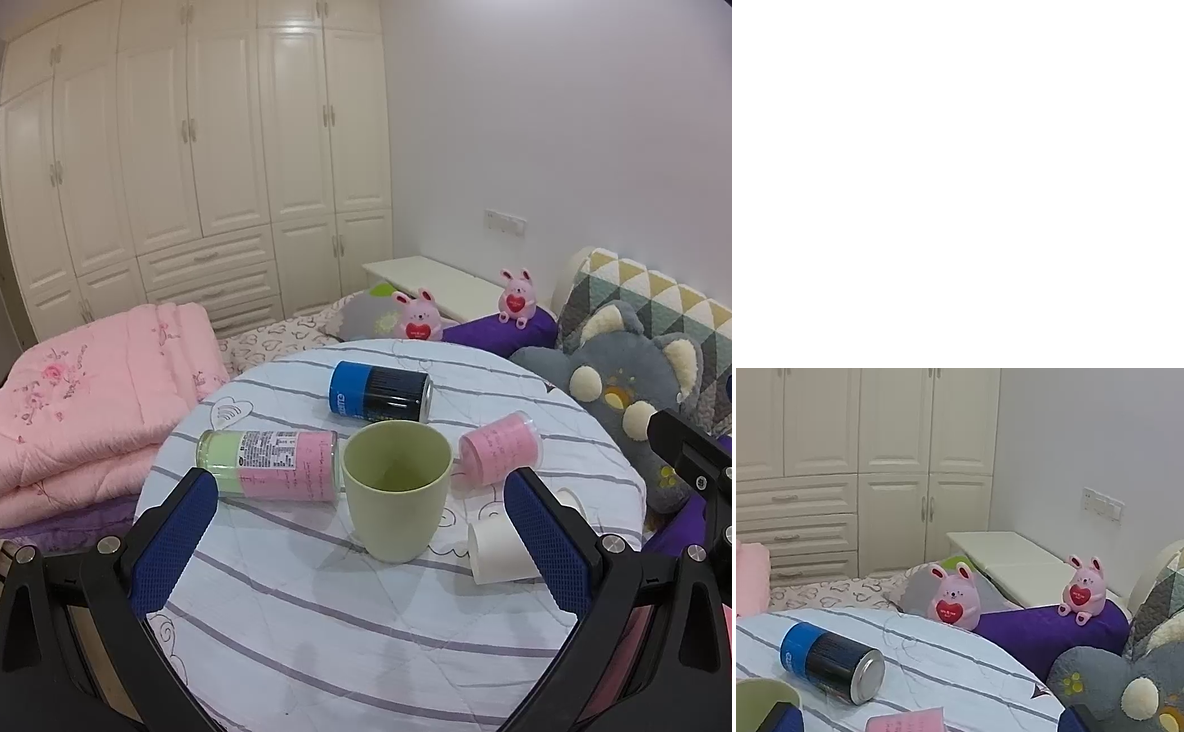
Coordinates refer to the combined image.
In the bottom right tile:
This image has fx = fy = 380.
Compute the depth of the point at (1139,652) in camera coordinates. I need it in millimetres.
815 mm
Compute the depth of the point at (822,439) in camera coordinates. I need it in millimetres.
1852 mm
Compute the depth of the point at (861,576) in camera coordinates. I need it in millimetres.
2158 mm
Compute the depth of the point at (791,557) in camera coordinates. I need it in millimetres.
1963 mm
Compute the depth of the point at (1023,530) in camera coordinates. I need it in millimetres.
1988 mm
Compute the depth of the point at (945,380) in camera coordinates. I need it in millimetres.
1988 mm
